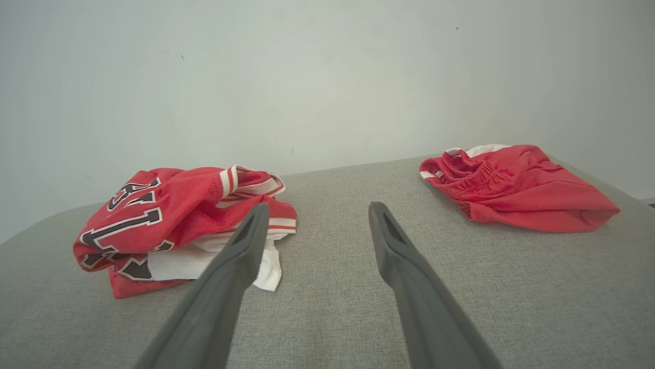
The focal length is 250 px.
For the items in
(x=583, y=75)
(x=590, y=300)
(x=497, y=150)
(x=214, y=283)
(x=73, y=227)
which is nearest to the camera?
(x=214, y=283)

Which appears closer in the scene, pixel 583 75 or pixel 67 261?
pixel 67 261

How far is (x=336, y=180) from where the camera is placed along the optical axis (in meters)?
0.411

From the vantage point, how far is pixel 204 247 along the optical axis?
23.5 centimetres

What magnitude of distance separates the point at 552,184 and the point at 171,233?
1.206 ft

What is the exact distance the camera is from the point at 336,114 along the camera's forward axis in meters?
0.568

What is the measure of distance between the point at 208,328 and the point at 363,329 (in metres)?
0.156

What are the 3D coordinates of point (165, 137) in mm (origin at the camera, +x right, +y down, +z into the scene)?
(-404, -163, 611)

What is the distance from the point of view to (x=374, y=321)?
0.637 ft

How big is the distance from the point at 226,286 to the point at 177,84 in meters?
0.643

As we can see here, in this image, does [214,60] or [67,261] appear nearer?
[67,261]

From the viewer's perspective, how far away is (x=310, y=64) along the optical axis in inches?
20.62

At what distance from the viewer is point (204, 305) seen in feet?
0.212

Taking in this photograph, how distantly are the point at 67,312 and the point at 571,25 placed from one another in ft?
3.008

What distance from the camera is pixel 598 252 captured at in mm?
210

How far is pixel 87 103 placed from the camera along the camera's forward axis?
1.893 ft

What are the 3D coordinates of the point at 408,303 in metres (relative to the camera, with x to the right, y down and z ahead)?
(0.023, 0.029, 0.071)

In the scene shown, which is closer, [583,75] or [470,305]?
[470,305]

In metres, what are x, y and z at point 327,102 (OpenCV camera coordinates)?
(-0.001, -0.226, 0.557)

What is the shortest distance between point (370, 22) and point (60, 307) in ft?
2.111

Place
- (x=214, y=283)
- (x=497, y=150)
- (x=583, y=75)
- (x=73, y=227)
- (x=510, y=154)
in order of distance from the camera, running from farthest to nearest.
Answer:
(x=583, y=75) > (x=73, y=227) > (x=497, y=150) > (x=510, y=154) > (x=214, y=283)

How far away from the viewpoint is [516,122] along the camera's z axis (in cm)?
55.6

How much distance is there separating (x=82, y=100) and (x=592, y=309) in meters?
0.944
